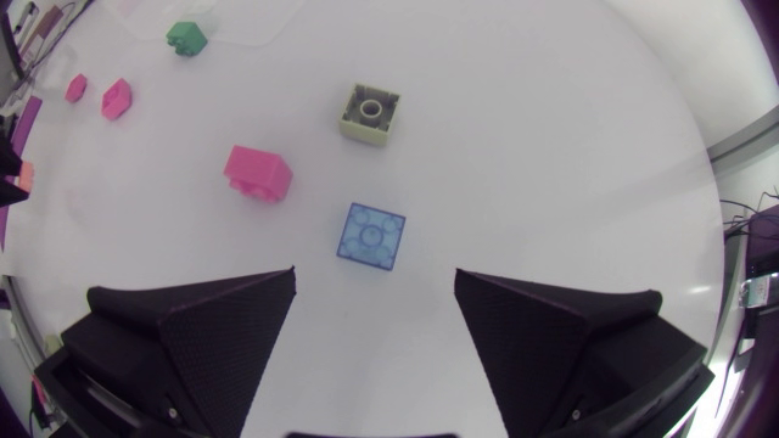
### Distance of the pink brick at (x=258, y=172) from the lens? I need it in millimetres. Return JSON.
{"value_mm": 141}

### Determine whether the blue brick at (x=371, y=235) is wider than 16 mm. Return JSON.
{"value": true}

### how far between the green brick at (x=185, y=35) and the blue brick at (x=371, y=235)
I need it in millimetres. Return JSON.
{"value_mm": 239}

